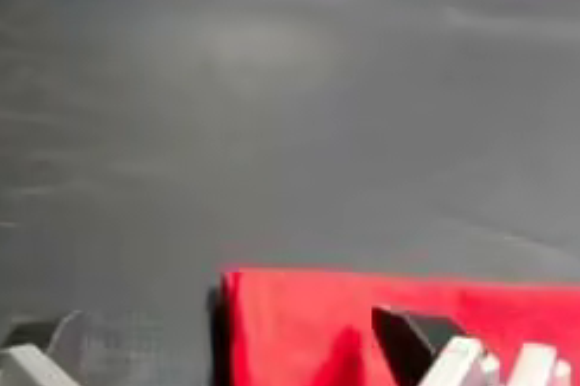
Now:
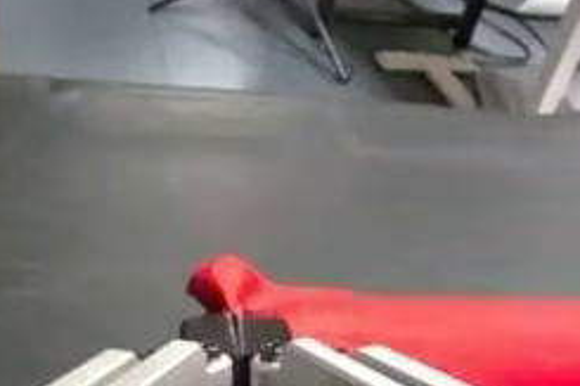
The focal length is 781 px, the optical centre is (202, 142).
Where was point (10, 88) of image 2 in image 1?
out of view
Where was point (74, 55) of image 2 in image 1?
out of view
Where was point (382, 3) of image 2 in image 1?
out of view
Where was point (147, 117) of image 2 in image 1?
out of view
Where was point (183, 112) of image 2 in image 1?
out of view
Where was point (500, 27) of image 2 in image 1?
out of view
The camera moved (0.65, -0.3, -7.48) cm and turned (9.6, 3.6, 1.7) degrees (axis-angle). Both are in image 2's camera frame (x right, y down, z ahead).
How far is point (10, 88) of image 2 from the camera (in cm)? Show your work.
In image 1: out of view, so can't triangulate
Estimated depth ≈ 43.9 cm
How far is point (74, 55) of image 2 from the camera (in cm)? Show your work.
In image 1: out of view, so can't triangulate
Estimated depth ≈ 208.6 cm
